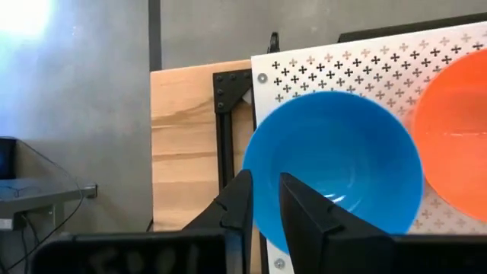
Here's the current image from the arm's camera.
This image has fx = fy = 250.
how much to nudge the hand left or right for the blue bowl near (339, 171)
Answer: Right by 6 cm.
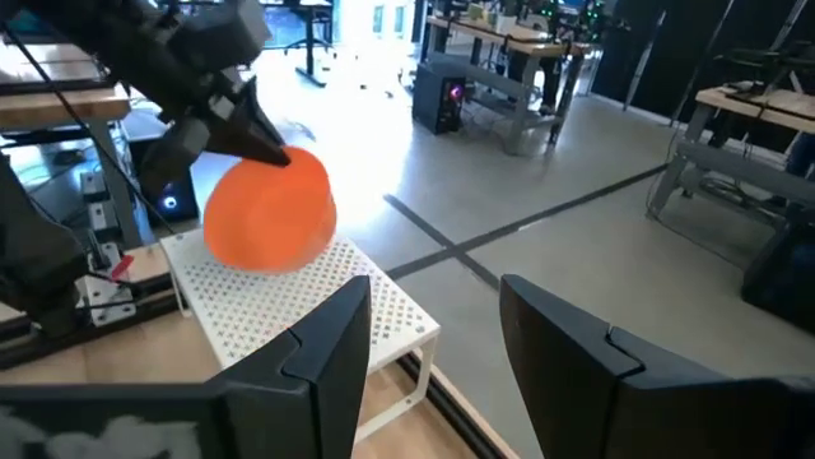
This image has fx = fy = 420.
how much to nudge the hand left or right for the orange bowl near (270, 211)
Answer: Left by 14 cm.
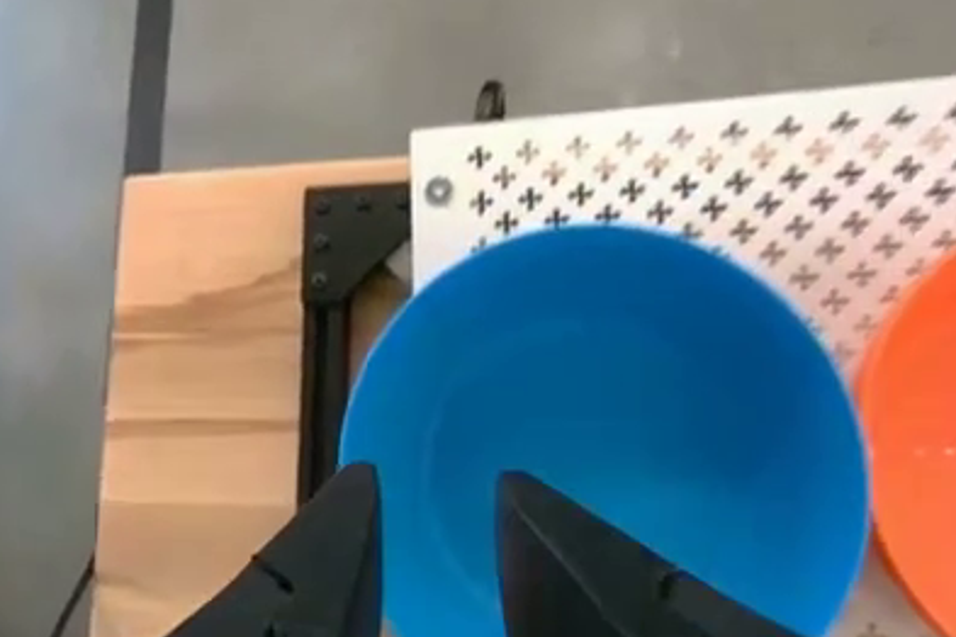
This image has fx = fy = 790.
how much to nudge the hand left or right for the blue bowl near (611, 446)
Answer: Right by 6 cm.
